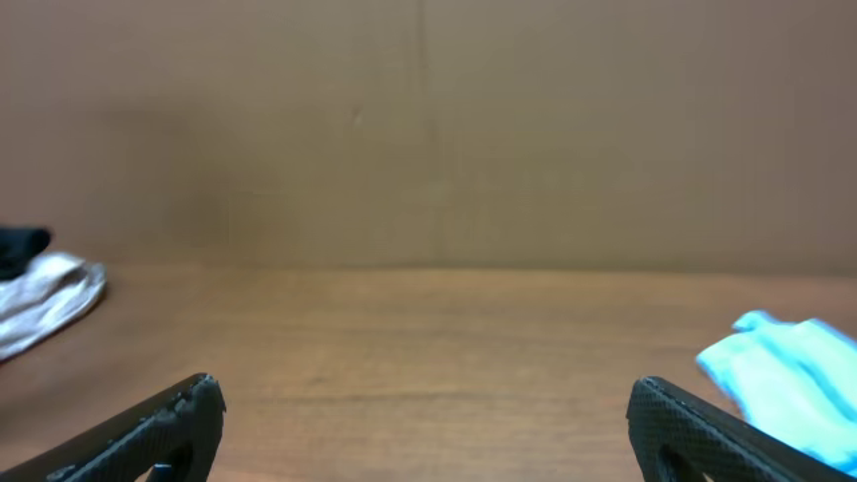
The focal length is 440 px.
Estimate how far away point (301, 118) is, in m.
0.609
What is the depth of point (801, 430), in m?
0.357
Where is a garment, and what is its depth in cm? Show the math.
Location: (24, 241)
Opposite edges: (25, 228), (25, 271)
Apparent span = 271 - 228 = 43 px
Real span: about 6.5 cm
Distance = focal length * real span / apparent span = 440 * 6.5 / 43 = 66.5 cm
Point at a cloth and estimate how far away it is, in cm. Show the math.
Location: (48, 296)
Opposite edges: (26, 272), (59, 326)
Apparent span = sqrt((59 - 26)^2 + (326 - 272)^2) = 63 px
Real span: about 8.8 cm
Distance = focal length * real span / apparent span = 440 * 8.8 / 63 = 61.5 cm
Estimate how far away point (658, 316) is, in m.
0.528
